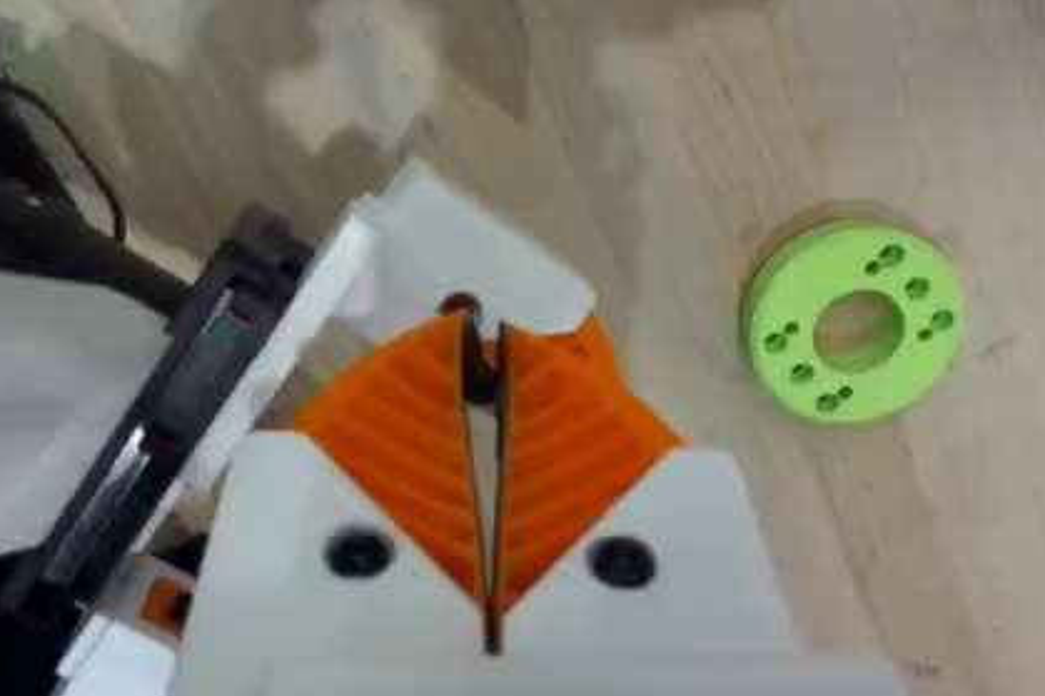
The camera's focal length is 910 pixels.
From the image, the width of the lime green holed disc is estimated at 8.7 centimeters.
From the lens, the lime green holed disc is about 39.0 centimeters away.
